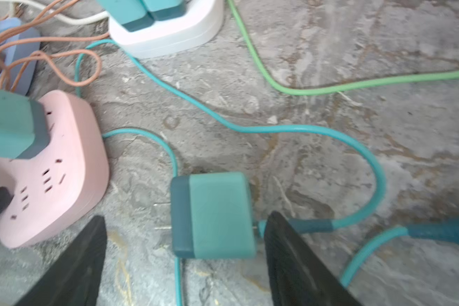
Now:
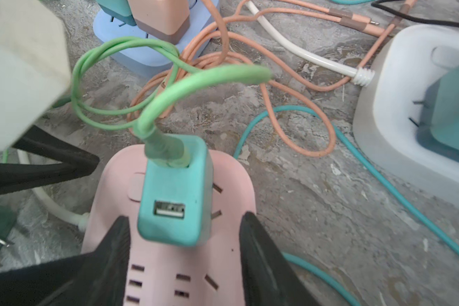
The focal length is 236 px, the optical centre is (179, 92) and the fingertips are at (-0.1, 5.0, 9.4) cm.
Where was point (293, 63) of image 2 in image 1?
[89, 31]
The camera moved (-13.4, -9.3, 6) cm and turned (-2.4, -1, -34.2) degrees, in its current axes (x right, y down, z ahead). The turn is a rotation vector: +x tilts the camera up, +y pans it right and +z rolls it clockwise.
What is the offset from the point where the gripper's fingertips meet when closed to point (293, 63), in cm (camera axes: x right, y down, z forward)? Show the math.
Match in image 1: (89, 31)
Lens distortion: small
Corrected for the turn = (89, 31) rotated by (2.4, 1, 34.2) degrees = (145, -18)
Parallax in x = 145 - 293 = -148 px
Pixels from centre = 145 - 179 = -34 px
Depth = (focal length · move right - pixels from centre · move ahead) / parallax = (236 · (-13.4) - (-34) · 6) / (-148) = (-3162.4 - (-204)) / (-148) = -2958.4 / (-148) = 20.0 cm
Right of the camera ≈ 9.7 cm
Down from the camera ≈ -2.3 cm
From the fingertips = (right, down, depth) - fingertips = (9.7, -2.3, 20.0) - (-0.1, 5.0, 9.4) = (9.8, -7.3, 10.6) cm
Between the fingers? no
